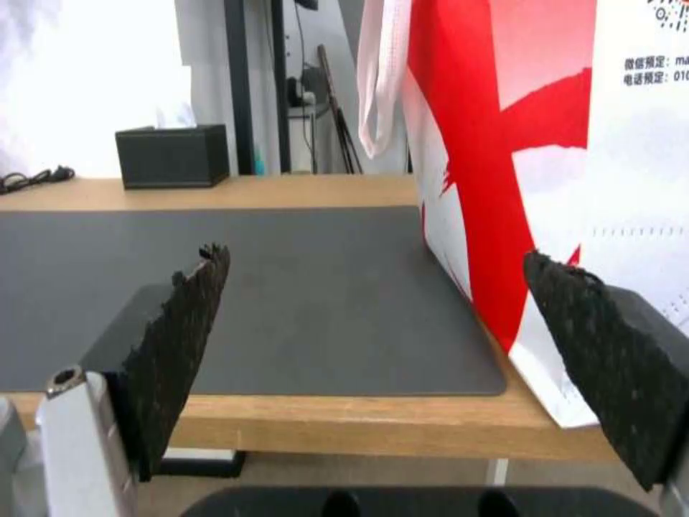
In this picture, how far from the camera is the bag at (x=546, y=157)?
a. 0.203 m b. 0.794 m c. 0.401 m d. 0.103 m
a
Judging by depth only, is the surface at (x=141, y=409) nearer to the viewer than the surface at (x=11, y=220)?
a. No b. Yes
b
Where along the depth axis is the surface at (x=171, y=131), counting from the camera?
a. 0.753 m b. 0.361 m c. 0.173 m
a
Where along the depth axis is the surface at (x=138, y=364), counting from the camera?
a. 0.138 m b. 0.080 m
b
Compute the depth of the surface at (x=331, y=210) in camera coordinates.
a. 1.040 m b. 1.746 m c. 0.619 m
c
Calculate the distance from the surface at (x=11, y=220) to the bag at (x=546, y=157).
a. 1.811 m b. 0.379 m c. 0.828 m
c
